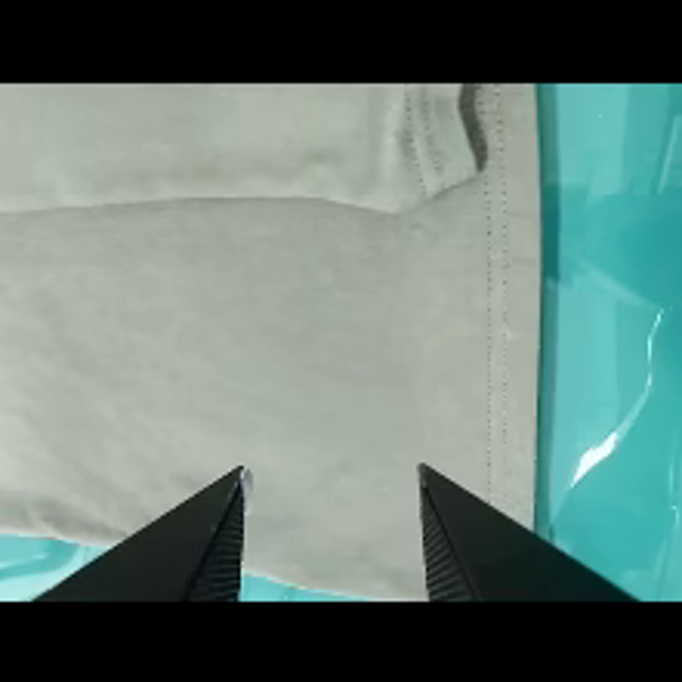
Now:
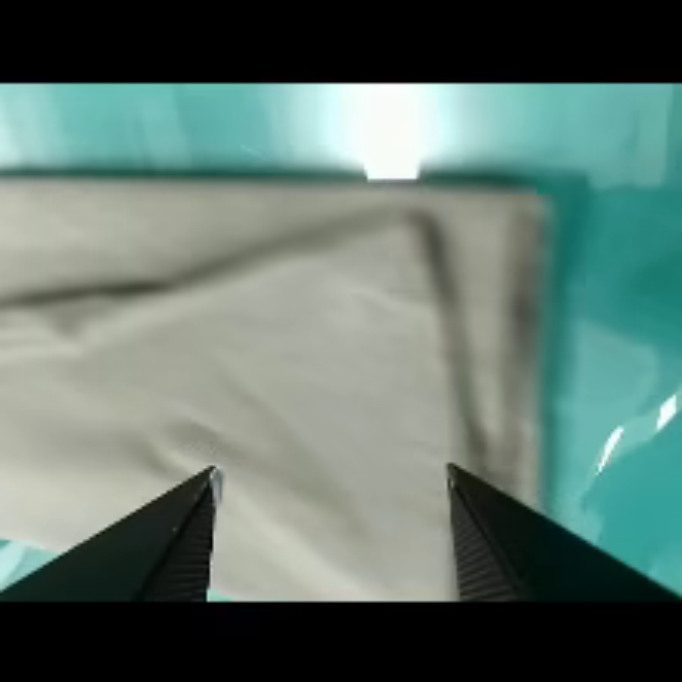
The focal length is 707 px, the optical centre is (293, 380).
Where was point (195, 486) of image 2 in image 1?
on the gripper
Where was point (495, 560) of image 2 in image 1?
on the gripper
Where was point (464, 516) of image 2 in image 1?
on the gripper
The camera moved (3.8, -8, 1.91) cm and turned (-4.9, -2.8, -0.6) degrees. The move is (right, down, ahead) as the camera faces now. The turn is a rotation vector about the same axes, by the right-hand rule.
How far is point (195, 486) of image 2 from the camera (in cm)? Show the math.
Same point in image 1: it moves with the camera, so can't triangulate
Depth ≈ 15.4 cm
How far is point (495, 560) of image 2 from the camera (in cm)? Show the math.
Same point in image 1: it moves with the camera, so can't triangulate
Depth ≈ 13.2 cm
